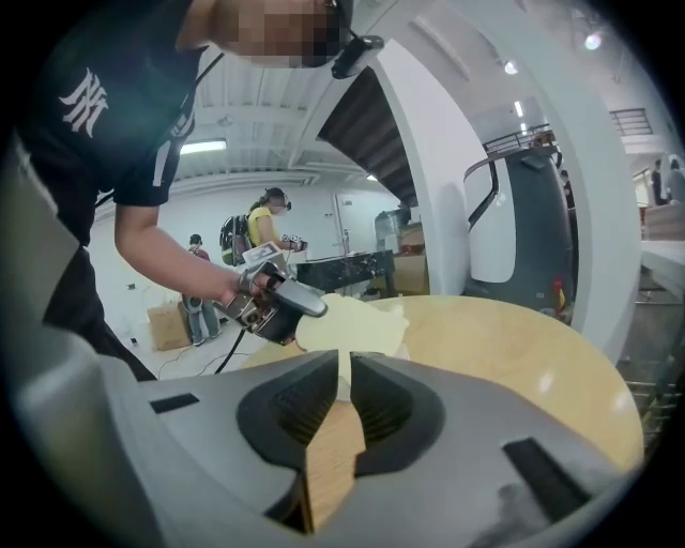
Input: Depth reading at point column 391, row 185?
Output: Maybe 2.33 m.
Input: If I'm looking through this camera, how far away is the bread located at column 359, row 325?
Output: I'd estimate 0.19 m.
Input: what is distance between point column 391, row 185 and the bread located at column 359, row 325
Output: approx 2.67 m
